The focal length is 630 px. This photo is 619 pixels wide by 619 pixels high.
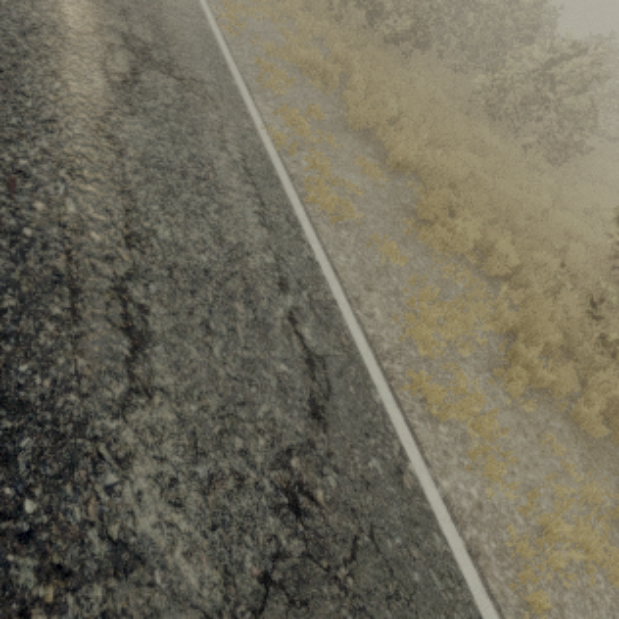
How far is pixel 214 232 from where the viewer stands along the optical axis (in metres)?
6.58

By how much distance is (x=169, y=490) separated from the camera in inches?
176

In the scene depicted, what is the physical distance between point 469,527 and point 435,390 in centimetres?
136

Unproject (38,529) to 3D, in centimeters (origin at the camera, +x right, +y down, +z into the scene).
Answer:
(-152, 118, 392)

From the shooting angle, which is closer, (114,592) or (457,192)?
(114,592)

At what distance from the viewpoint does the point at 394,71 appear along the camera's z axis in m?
14.3

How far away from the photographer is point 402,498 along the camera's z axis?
5.51 metres

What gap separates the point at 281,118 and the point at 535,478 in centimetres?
628

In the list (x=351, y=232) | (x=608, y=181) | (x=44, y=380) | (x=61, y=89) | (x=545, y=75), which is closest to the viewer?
(x=44, y=380)

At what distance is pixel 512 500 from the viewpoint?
21.0ft

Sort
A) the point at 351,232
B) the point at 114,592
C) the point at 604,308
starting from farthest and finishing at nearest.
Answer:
the point at 604,308 > the point at 351,232 > the point at 114,592

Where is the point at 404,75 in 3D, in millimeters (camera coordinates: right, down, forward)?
(2327, -5739, 14424)

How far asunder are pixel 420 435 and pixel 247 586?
8.25 ft

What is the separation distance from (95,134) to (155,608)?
4.70 meters

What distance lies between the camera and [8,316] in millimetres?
4694

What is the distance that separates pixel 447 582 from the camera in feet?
17.0

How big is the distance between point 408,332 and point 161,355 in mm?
3126

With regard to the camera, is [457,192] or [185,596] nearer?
[185,596]

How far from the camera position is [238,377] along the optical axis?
543 centimetres

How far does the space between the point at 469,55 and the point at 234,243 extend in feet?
42.0

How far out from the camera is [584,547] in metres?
6.38

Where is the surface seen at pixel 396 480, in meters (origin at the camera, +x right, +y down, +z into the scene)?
(0.74, 1.36, 5.61)

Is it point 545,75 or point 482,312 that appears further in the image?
point 545,75
